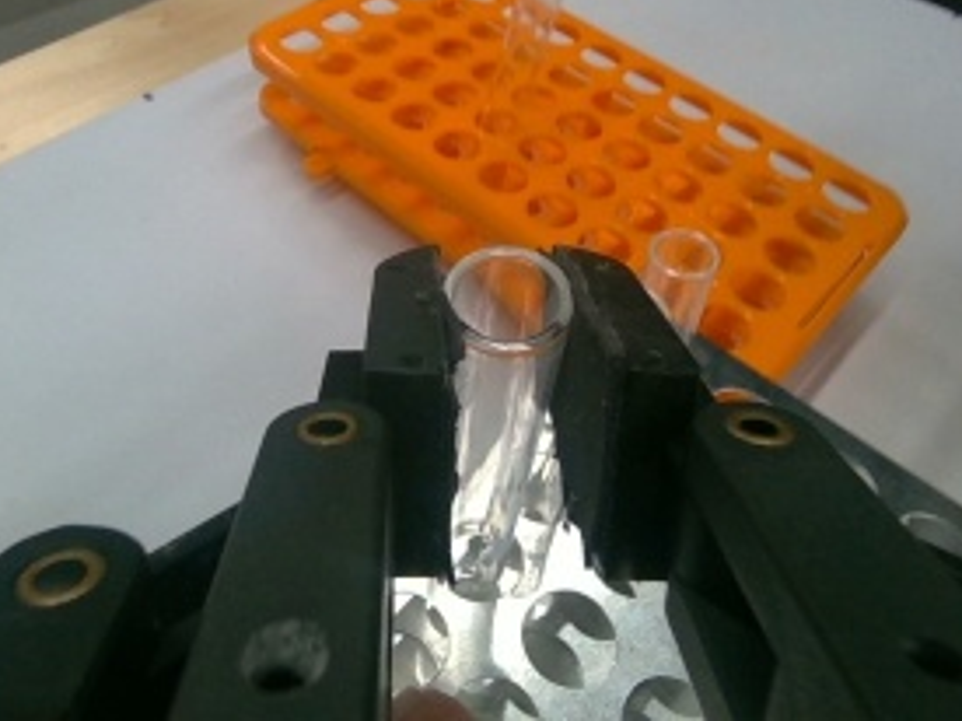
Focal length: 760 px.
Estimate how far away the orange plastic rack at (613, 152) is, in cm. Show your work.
Actual span ~ 24.2 cm
Opposite edges: (287, 17), (837, 310)
Span in pixels = sqrt((837 - 287)**2 + (310 - 17)**2) = 623 px
Depth = focal length * actual span / span in pixels = 760 * 24.2 / 623 = 29.5 cm
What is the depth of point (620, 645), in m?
0.148
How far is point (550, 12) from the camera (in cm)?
24.5
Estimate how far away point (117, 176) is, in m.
0.329
